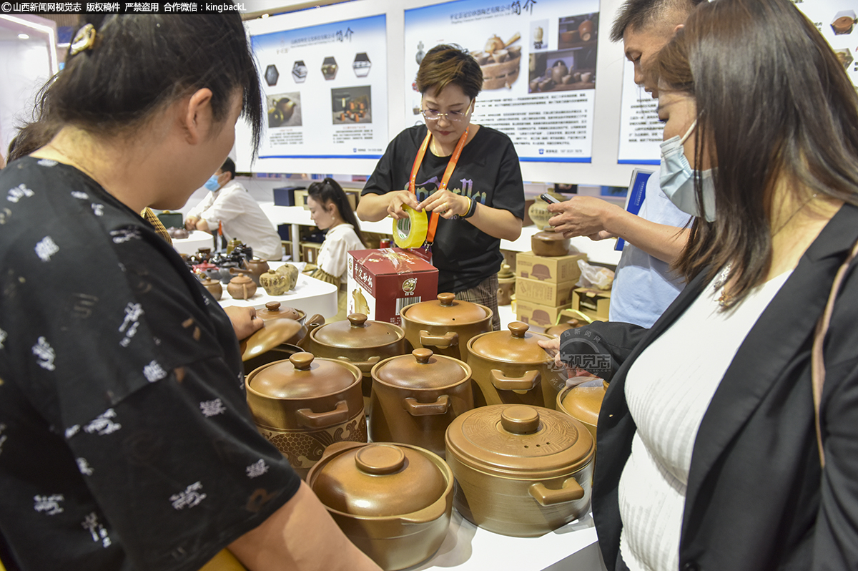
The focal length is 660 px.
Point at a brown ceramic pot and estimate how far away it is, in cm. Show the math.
Location: (520, 468)
Edge pixels: (447, 451), (590, 485)
Size in pixels = √((590 - 447)² + (485 - 451)²) = 147 px
True size ≈ 23.0 cm
Depth = focal length × true size / size in pixels = 660 × 23.0 / 147 = 103.3 cm
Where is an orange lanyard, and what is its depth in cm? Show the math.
Location: (442, 179)
Edge pixels: (426, 240), (467, 127)
Size in pixels = √((467 - 426)² + (240 - 127)²) = 120 px
True size ≈ 34.6 cm
Depth = focal length × true size / size in pixels = 660 × 34.6 / 120 = 190.3 cm
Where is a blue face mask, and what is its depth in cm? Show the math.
Location: (685, 179)
Edge pixels: (668, 139), (706, 220)
Size in pixels = √((706 - 668)² + (220 - 139)²) = 89 px
True size ≈ 15.3 cm
Depth = focal length × true size / size in pixels = 660 × 15.3 / 89 = 113.5 cm
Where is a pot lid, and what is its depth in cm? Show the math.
Location: (520, 441)
Edge pixels: (446, 435), (593, 447)
Size in pixels = √((593 - 446)² + (447 - 435)²) = 147 px
True size ≈ 23.7 cm
Depth = focal length × true size / size in pixels = 660 × 23.7 / 147 = 106.4 cm
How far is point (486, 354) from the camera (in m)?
1.268
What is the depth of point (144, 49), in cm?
73.1
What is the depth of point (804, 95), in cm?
81.9
